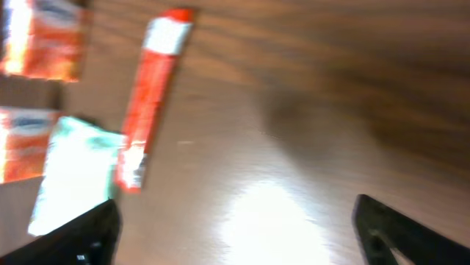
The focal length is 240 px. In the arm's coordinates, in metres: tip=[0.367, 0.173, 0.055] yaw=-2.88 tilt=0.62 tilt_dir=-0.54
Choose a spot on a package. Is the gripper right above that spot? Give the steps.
Package: pixel (76, 188)
Where the gripper would land: (278, 186)
Gap right in the picture ≈ -0.184 m
Gap up in the picture ≈ -0.018 m
Picture right, in the arm's axes = (cos(yaw), sin(yaw)) = (cos(-2.88), sin(-2.88)) = (-0.966, -0.259)
Picture up, in the arm's axes = (-sin(yaw), cos(yaw)) = (0.259, -0.966)
Move = gap right · picture right + gap up · picture up = -0.184 · (-0.966, -0.259) + (-0.018) · (0.259, -0.966) = (0.173, 0.065) m
New position = tip + move = (0.367, 0.173) + (0.173, 0.065) = (0.540, 0.238) m
Length of the move = √(0.173² + 0.065²) = 0.185 m
Lined up (within 0.02 m)? 0.185 ≥ 0.02, so no
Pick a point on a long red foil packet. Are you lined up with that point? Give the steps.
Long red foil packet: pixel (169, 28)
Where the gripper would land: (278, 186)
Gap right in the picture ≈ -0.081 m
Gap up in the picture ≈ 0.113 m
Picture right, in the arm's axes = (cos(yaw), sin(yaw)) = (cos(-2.88), sin(-2.88)) = (-0.966, -0.259)
Picture up, in the arm's axes = (-sin(yaw), cos(yaw)) = (0.259, -0.966)
Move = gap right · picture right + gap up · picture up = -0.081 · (-0.966, -0.259) + 0.113 · (0.259, -0.966) = (0.108, -0.088) m
New position = tip + move = (0.367, 0.173) + (0.108, -0.088) = (0.475, 0.085) m
Length of the move = √(0.108² + (-0.088)²) = 0.139 m
Lined up (within 0.02 m)? 0.139 ≥ 0.02, so no
